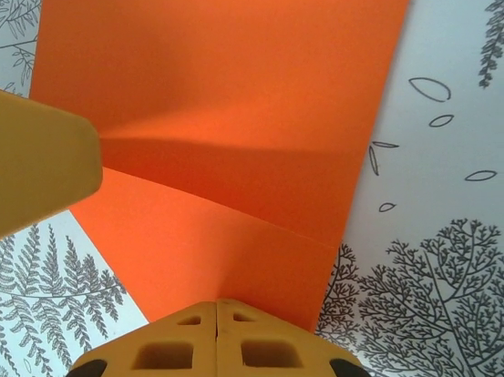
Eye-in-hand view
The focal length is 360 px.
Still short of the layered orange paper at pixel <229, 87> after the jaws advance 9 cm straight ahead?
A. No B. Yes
A. No
